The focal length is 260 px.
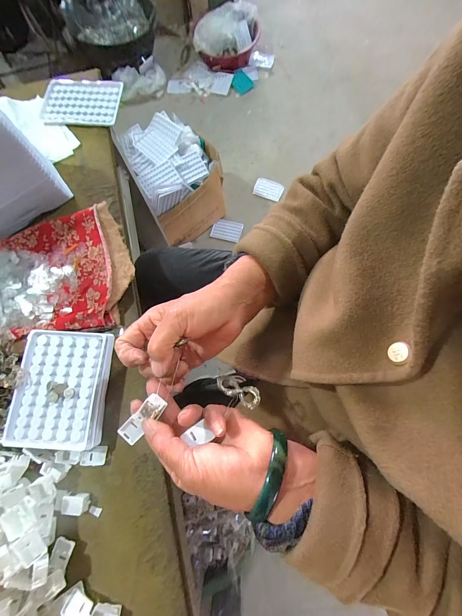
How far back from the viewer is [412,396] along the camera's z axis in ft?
0.59

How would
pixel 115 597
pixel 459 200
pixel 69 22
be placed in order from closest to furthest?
pixel 459 200 < pixel 115 597 < pixel 69 22

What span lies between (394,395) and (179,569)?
28.7 cm

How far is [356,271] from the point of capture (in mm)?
195

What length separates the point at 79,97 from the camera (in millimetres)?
439

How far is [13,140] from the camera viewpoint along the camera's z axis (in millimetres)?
298

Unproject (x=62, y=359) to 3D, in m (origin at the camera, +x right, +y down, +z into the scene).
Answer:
(-0.201, 0.061, 0.313)

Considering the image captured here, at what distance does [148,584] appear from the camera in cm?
27.0

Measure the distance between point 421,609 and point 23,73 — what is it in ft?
6.57

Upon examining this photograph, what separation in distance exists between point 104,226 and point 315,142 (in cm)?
133.1

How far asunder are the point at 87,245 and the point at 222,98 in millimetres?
1363

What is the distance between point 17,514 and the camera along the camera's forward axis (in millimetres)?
268

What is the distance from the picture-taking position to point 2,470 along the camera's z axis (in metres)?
0.28

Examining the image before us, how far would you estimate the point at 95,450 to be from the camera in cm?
30.2

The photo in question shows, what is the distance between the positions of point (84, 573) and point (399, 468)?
0.33 meters

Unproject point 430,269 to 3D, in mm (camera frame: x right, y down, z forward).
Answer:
(98, -19, 128)

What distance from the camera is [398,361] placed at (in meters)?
0.18

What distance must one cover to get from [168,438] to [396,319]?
19.8 centimetres

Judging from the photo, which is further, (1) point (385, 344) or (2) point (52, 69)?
(2) point (52, 69)

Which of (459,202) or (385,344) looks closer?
(459,202)

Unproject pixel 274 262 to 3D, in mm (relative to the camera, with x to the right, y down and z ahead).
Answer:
(45, -47, 270)

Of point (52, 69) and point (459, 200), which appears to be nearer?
point (459, 200)

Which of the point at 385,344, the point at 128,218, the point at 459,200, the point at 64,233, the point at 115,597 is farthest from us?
the point at 128,218
